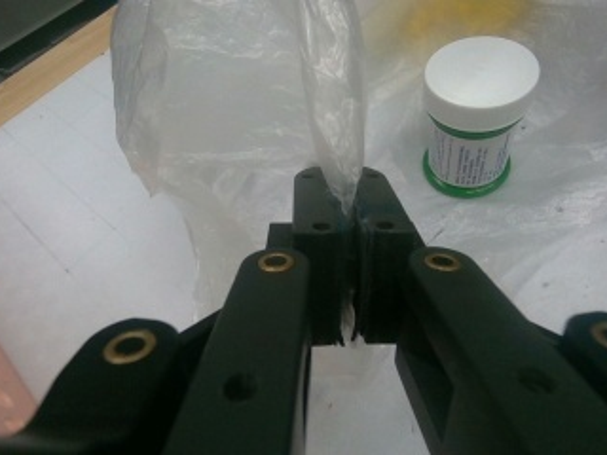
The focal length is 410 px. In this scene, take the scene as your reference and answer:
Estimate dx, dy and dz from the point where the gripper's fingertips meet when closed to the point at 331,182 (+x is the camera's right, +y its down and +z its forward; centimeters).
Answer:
(0.0, -0.8, 0.7)

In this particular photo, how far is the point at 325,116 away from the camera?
0.372 ft

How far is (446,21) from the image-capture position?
253 mm

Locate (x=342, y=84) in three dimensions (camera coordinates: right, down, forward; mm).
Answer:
(11, -39, 112)

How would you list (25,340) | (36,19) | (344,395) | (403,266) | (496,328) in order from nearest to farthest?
(496,328)
(403,266)
(344,395)
(25,340)
(36,19)

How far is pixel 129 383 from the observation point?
0.054m

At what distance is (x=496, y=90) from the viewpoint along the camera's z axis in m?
0.142

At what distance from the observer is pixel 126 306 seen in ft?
0.626

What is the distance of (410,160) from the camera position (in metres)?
0.202

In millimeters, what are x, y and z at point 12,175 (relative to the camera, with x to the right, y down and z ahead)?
(-181, -32, 260)

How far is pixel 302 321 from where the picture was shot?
0.211 feet

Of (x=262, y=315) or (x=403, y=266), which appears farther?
(x=403, y=266)

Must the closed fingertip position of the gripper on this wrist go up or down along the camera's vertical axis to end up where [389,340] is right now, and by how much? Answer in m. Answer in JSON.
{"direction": "down", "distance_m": 0.029}

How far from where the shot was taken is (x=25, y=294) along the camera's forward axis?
0.676ft

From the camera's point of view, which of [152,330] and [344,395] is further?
[344,395]

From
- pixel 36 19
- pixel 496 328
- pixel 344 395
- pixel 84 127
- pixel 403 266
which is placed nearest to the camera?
pixel 496 328

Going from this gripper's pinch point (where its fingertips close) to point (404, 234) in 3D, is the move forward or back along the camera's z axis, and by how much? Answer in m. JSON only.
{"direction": "back", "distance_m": 0.022}

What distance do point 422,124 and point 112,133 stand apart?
0.188 meters

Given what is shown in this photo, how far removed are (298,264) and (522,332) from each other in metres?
0.039

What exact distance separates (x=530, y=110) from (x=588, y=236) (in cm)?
7.3

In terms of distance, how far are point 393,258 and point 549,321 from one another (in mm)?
100

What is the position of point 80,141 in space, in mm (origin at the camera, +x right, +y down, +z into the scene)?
(-141, -55, 264)

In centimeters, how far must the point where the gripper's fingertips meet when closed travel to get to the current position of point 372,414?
8.2

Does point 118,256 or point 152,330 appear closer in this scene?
point 152,330

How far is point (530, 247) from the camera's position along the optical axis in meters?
0.165

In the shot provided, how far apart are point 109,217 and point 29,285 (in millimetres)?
50
